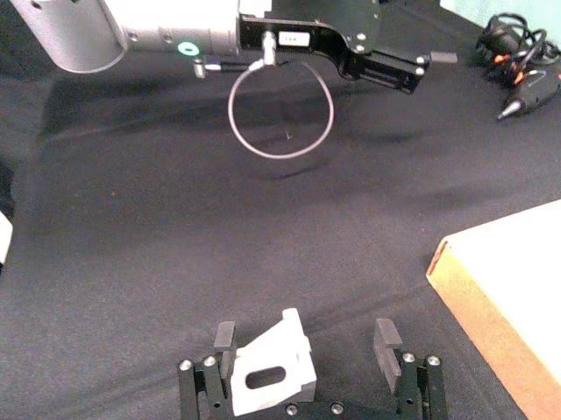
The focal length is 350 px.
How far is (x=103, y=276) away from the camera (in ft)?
0.759

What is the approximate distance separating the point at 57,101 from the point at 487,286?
44.1 cm

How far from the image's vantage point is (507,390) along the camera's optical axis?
17.8 centimetres

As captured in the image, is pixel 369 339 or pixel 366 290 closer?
pixel 369 339

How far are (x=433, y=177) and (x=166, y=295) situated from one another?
0.749ft

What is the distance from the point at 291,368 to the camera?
0.168m

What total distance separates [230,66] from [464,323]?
25.2 cm

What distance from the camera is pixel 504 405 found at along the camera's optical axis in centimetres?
17.4

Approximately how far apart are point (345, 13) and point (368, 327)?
204mm

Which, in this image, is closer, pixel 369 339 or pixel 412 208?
pixel 369 339

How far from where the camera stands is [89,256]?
0.243 metres

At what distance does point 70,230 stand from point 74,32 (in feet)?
0.453

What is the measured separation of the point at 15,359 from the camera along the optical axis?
0.644 ft

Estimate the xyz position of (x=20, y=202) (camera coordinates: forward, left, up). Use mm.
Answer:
(279, 212, 7)

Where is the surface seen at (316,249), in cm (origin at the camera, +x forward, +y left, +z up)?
(24.2, -2.6, -2.7)

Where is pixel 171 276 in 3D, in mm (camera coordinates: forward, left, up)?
(231, 73, -44)

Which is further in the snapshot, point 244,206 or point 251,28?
point 244,206

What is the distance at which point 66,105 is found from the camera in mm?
376

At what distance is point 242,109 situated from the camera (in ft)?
1.183

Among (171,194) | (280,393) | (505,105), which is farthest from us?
(505,105)

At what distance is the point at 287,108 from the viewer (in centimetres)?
36.0

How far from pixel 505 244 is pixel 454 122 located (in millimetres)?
184

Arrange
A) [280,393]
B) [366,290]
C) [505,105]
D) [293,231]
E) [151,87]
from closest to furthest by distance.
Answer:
[280,393] → [366,290] → [293,231] → [505,105] → [151,87]
